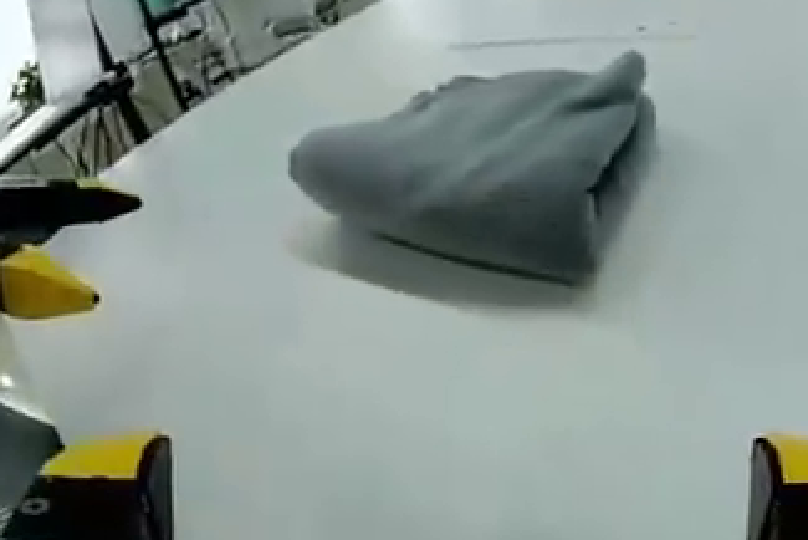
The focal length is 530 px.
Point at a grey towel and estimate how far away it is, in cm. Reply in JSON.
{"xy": [498, 170], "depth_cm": 25.3}
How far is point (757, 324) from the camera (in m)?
0.188
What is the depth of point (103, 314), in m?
0.347
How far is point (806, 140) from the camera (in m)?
0.275
